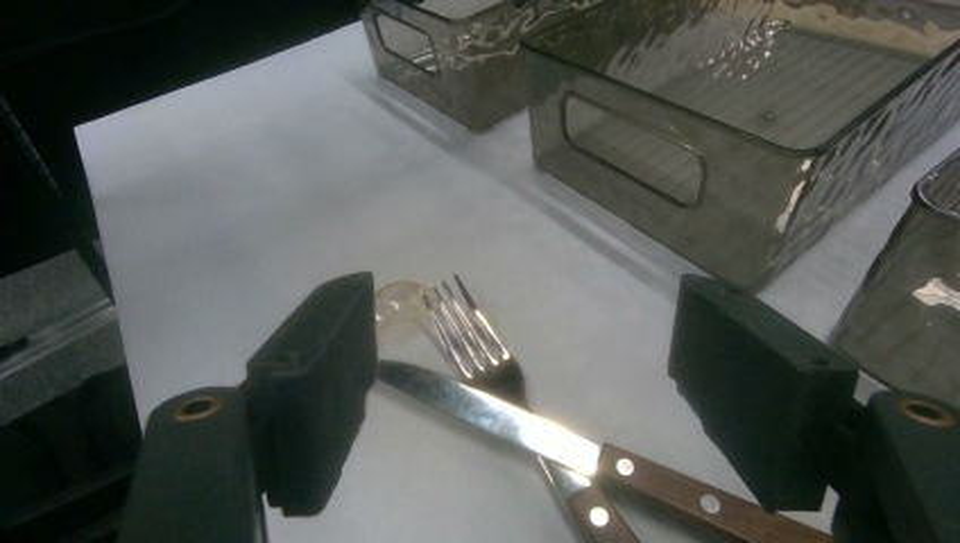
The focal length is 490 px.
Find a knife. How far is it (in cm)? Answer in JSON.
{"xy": [707, 507], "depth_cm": 15.4}
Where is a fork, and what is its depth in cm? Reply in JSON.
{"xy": [485, 365], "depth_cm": 21.2}
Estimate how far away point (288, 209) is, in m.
0.312
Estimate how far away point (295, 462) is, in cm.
6.7
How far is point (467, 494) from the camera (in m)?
0.178
